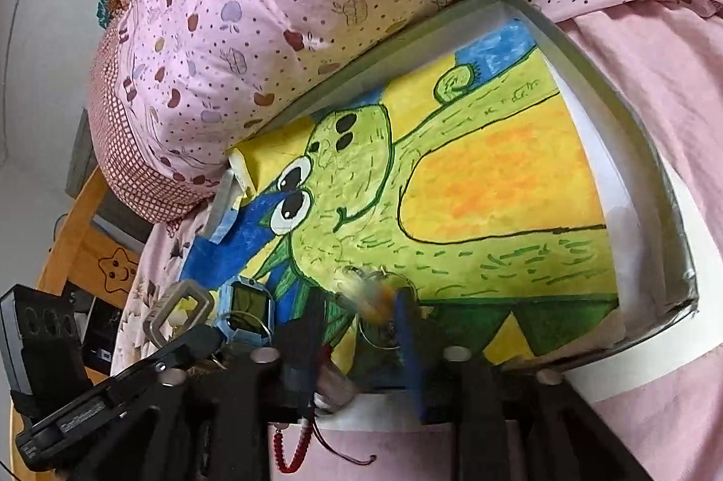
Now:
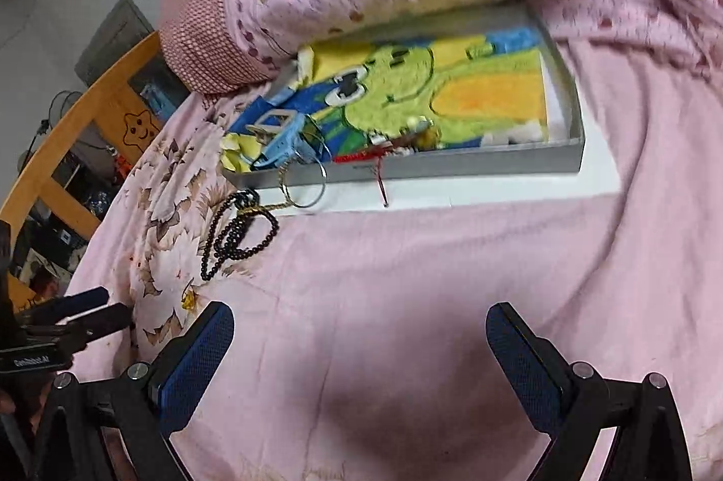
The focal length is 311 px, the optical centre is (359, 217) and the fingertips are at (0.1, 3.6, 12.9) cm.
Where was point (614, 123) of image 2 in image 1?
[706, 171]
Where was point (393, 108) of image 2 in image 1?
[349, 234]
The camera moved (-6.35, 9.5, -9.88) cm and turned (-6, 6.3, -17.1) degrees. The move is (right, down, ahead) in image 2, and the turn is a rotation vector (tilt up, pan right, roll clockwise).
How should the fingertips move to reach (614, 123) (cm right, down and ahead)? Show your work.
Match in image 1: (706, 171)
Lens distortion: too large to triangulate
Estimated depth ≈ 18.3 cm
Right of the camera ≈ 21.0 cm
Down from the camera ≈ -7.8 cm
From the fingertips = (right, down, depth) - fingertips = (21.0, -7.8, 18.3) - (0.1, 3.6, 12.9) = (20.9, -11.4, 5.4) cm
Between the fingers? no
